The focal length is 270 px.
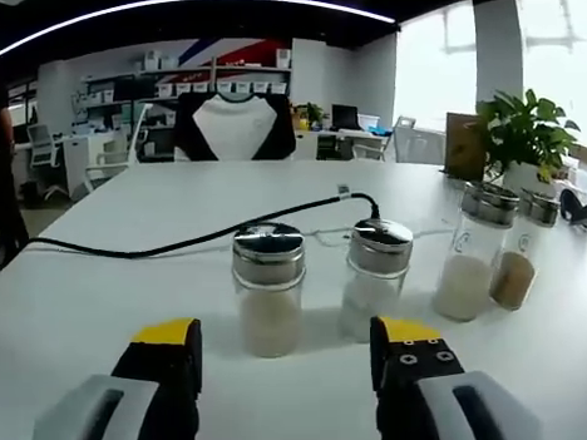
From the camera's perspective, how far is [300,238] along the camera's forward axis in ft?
0.520

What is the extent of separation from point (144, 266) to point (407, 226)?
389 millimetres

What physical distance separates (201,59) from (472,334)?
5.357 metres

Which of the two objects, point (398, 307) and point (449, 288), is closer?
point (449, 288)

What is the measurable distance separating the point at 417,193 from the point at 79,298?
2.247ft

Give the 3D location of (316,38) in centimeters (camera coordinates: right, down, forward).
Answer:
(48.6, -360.9, 434.6)

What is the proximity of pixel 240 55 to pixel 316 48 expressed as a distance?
4.943 ft

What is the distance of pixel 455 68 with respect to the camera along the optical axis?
2.333 m

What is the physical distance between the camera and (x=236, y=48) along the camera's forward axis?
4179 mm

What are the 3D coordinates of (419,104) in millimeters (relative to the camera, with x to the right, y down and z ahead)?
(1777, -1584, 3132)

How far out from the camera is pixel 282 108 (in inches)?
38.62

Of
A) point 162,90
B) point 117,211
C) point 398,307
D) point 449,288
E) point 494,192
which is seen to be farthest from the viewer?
point 162,90

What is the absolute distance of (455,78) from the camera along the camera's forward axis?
2.382 metres

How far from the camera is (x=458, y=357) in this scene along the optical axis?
162 mm

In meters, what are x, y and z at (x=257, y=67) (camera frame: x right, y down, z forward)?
(-0.650, -2.802, 4.237)

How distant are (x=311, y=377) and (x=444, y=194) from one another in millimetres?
638

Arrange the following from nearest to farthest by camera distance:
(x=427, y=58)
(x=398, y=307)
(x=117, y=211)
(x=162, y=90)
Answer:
(x=398, y=307)
(x=117, y=211)
(x=427, y=58)
(x=162, y=90)

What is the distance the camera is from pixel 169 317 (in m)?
0.197

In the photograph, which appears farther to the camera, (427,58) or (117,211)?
(427,58)

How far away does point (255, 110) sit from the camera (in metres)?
0.951

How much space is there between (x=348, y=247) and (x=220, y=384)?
0.784 ft

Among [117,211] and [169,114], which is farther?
[169,114]

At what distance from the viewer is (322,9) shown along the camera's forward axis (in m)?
3.486
